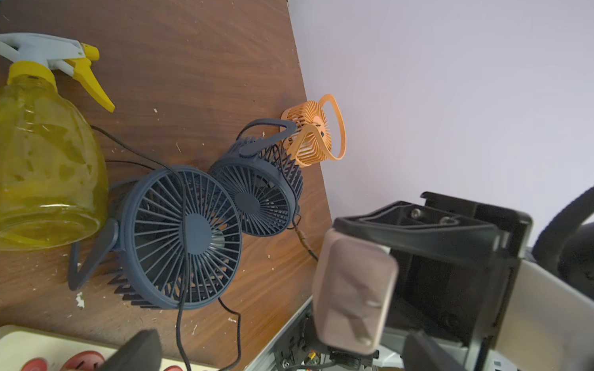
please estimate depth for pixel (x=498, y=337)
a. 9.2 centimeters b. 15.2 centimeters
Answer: b. 15.2 centimeters
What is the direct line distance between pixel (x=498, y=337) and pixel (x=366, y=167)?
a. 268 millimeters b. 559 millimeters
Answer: b. 559 millimeters
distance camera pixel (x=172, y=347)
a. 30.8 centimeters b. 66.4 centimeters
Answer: a. 30.8 centimeters
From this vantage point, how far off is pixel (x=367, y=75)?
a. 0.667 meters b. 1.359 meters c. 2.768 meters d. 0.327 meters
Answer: a. 0.667 meters
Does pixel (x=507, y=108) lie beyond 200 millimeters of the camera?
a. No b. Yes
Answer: b. Yes
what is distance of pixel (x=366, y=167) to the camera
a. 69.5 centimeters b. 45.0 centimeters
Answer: a. 69.5 centimeters
